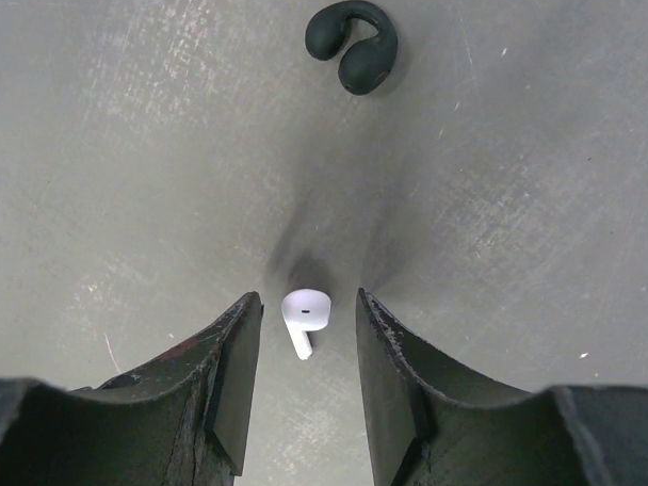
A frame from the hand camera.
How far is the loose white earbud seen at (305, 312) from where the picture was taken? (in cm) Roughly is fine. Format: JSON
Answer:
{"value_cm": 15}
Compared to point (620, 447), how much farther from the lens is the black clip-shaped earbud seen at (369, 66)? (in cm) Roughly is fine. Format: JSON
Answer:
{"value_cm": 8}
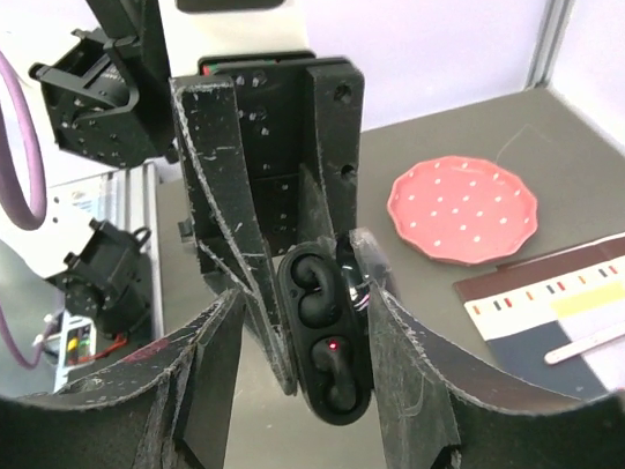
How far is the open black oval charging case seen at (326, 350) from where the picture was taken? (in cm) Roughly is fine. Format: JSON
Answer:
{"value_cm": 16}
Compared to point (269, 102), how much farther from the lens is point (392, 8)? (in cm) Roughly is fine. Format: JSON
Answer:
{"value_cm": 51}
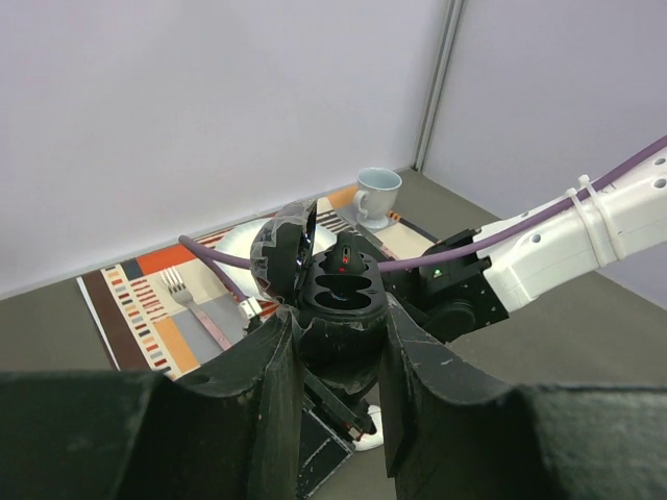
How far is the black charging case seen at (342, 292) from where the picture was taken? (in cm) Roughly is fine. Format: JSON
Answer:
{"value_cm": 12}
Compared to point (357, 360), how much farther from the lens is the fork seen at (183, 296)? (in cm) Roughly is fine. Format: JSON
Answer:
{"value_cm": 49}
